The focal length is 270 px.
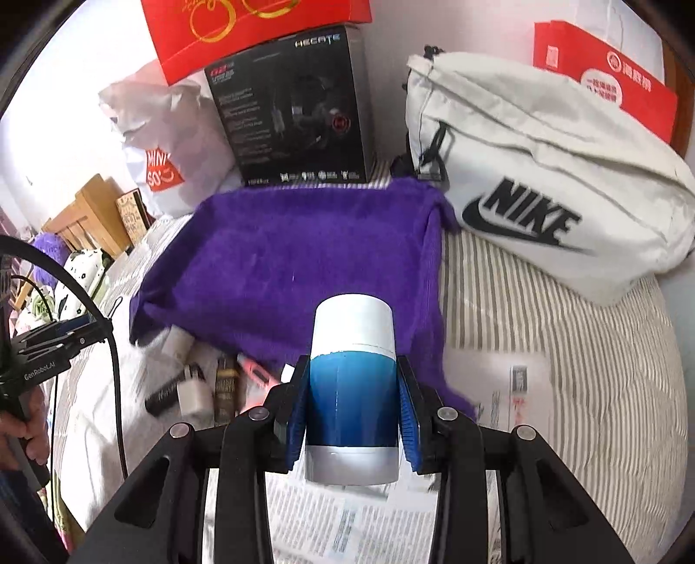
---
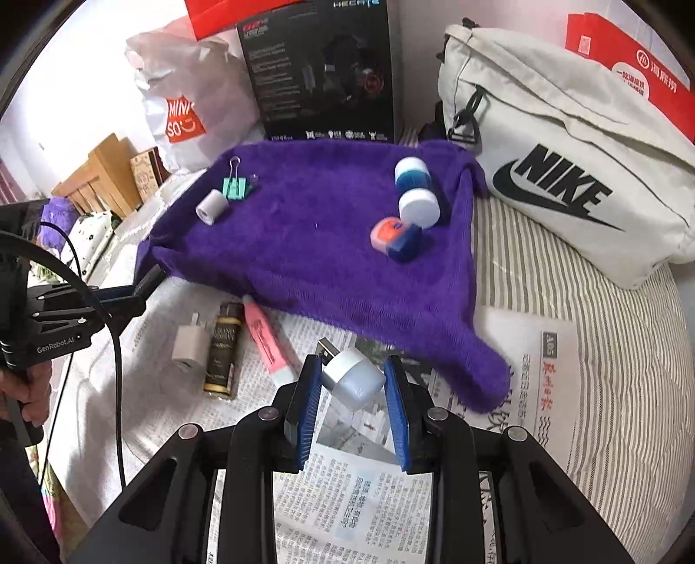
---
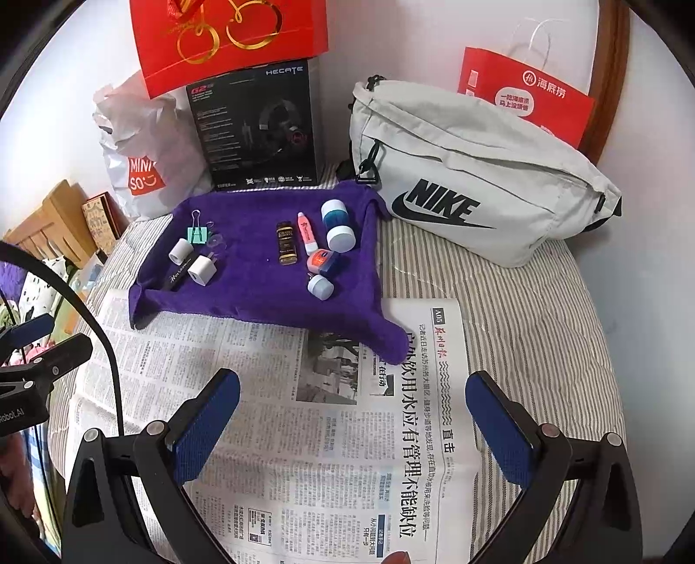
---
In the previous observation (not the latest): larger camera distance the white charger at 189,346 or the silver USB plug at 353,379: white charger
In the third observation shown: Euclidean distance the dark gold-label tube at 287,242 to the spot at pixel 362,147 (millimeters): 169
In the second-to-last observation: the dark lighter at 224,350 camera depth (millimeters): 184
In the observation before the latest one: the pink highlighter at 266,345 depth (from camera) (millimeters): 182
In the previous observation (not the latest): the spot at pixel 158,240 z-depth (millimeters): 236
